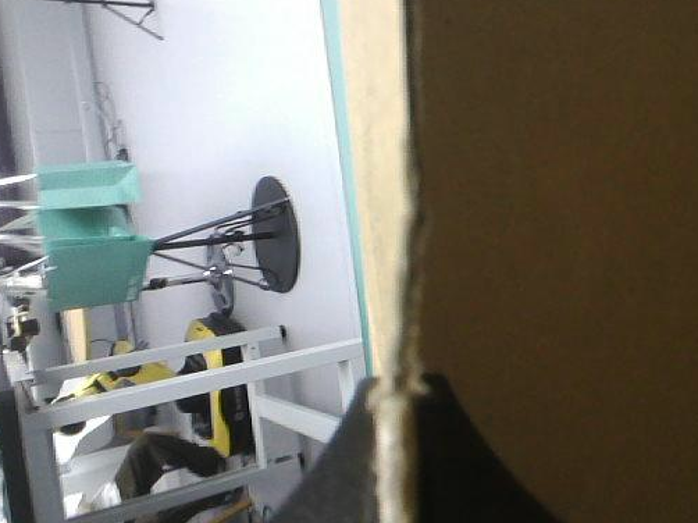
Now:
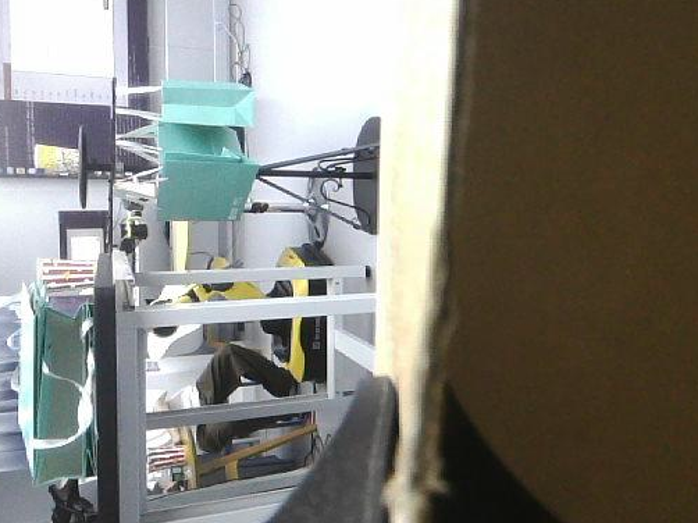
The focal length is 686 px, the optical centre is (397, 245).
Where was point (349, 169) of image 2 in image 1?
[248, 231]
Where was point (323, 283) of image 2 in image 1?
[237, 350]
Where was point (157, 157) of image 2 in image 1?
[40, 247]
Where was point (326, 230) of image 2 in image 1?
[232, 296]
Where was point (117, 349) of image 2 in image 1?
[25, 456]
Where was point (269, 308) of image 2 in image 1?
[182, 385]
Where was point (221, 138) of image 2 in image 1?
[109, 218]
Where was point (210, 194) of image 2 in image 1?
[104, 276]
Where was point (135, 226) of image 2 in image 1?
[23, 322]
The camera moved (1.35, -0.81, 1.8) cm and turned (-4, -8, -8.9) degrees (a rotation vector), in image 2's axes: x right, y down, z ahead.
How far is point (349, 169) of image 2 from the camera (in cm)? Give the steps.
Match in image 1: (248, 231)
Lens distortion: small
With the camera's turn undone = (248, 231) rotated by (4, 8, 8.9) degrees = (353, 169)
Parallax in x = 353 − 349 = 4 px, too small to triangulate
Estimated depth ≈ 284.9 cm
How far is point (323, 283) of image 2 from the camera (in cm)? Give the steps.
Match in image 1: (237, 350)
Lens distortion: small
With the camera's turn undone = (237, 350) rotated by (4, 8, 8.9) degrees = (326, 282)
Parallax in x = 326 − 323 = 3 px, too small to triangulate
Estimated depth ≈ 298.2 cm
